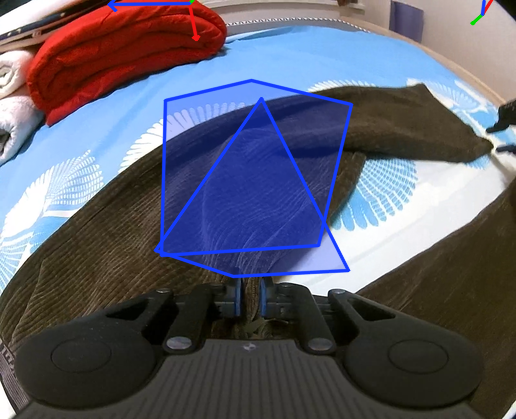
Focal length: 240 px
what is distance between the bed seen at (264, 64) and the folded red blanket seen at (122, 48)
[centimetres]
37.6
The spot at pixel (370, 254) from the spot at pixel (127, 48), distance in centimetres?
68.7
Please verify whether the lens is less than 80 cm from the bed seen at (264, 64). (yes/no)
yes
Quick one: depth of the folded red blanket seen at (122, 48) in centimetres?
43.5
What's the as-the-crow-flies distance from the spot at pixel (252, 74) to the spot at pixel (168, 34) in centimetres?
27.2
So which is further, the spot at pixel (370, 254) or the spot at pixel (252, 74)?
spot at pixel (252, 74)
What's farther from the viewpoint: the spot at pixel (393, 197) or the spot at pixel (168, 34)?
spot at pixel (168, 34)
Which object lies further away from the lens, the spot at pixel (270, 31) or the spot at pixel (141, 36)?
spot at pixel (270, 31)
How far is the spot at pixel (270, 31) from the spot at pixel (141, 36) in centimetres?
51.0
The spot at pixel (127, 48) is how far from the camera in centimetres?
44.4
